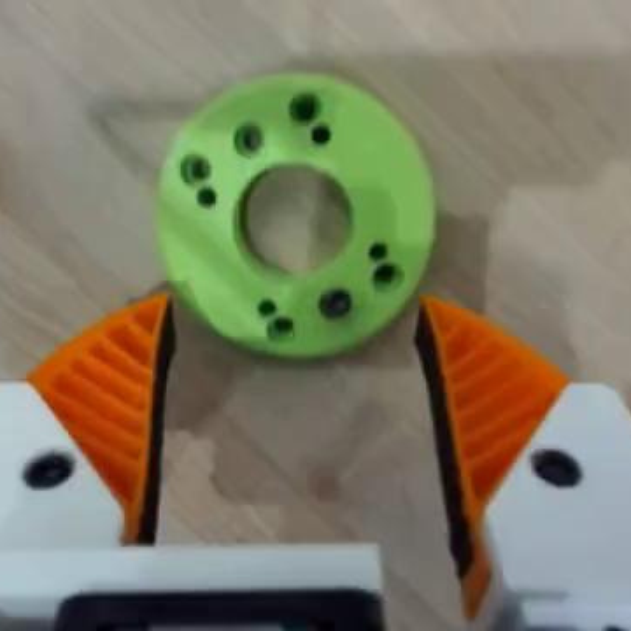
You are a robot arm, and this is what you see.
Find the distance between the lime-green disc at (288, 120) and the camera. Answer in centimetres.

It's roughly 19.3 cm from the lens.

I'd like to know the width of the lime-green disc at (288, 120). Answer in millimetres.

Something like 86 mm.

